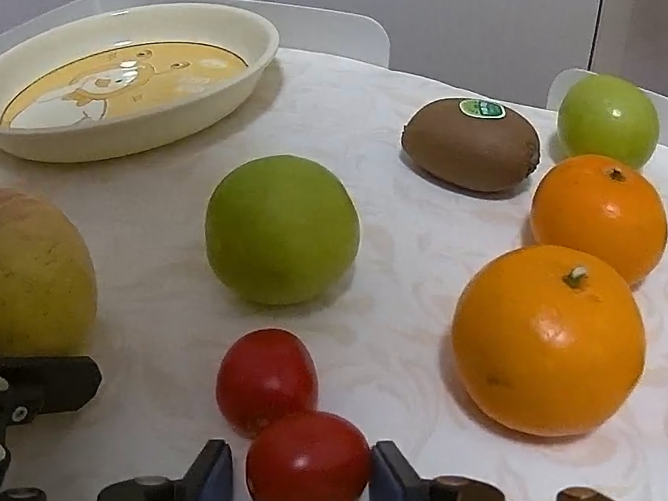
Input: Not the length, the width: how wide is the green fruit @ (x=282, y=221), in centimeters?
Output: approx. 5.2 cm
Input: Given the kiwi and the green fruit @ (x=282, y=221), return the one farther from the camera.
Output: the kiwi
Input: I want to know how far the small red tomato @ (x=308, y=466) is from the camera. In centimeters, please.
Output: approx. 14.3 cm
